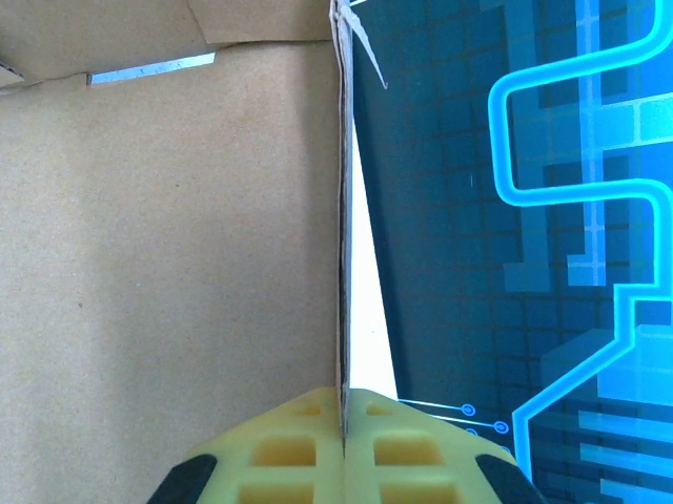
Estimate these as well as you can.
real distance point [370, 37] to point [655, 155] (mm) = 305
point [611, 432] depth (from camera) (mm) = 448
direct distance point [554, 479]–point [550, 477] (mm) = 5
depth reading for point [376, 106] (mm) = 472
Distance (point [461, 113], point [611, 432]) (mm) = 384
